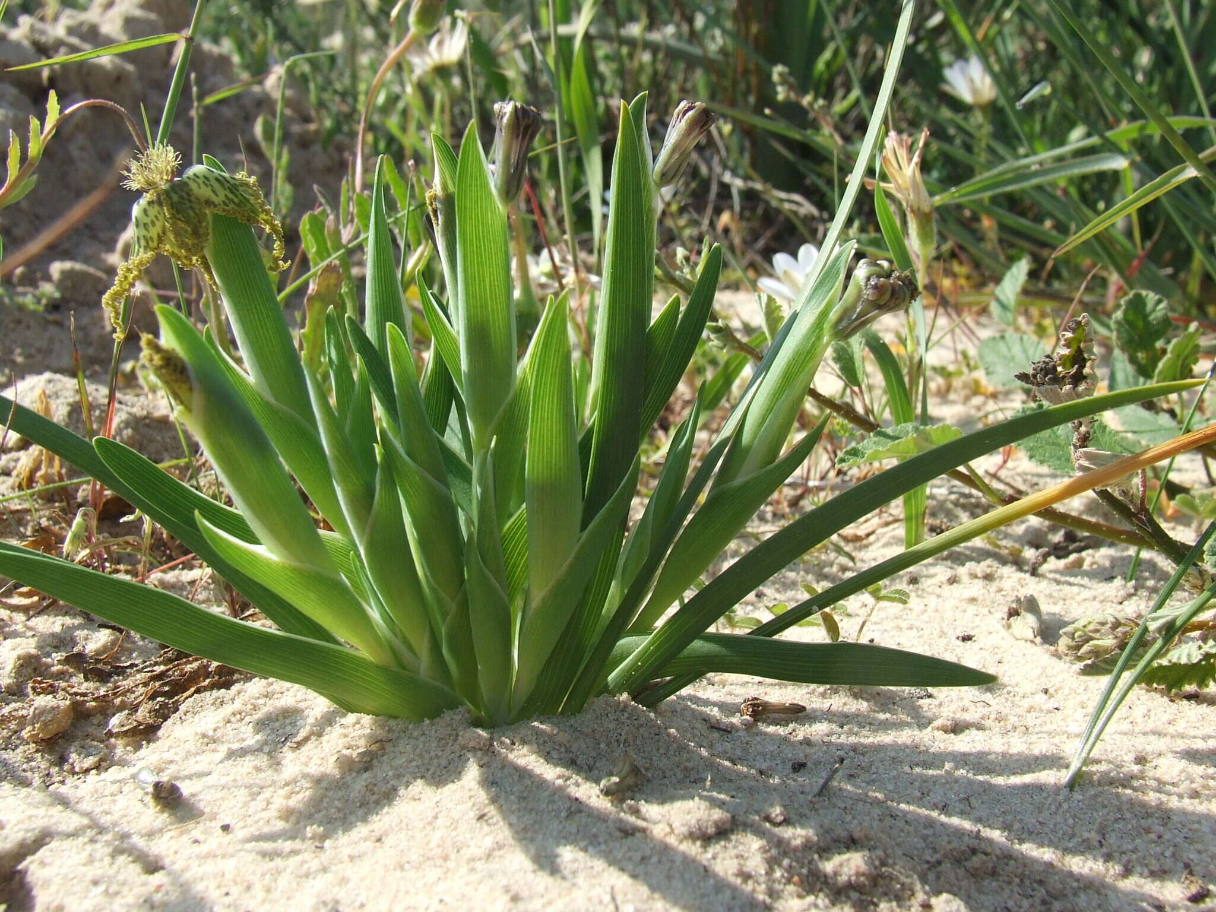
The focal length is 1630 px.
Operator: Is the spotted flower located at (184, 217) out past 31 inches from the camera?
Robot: no
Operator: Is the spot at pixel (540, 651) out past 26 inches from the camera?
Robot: no
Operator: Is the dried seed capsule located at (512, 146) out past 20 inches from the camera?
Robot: no
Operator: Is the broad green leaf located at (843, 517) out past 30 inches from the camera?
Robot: no
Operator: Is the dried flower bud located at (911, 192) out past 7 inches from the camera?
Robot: yes
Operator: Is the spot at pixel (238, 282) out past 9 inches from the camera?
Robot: yes
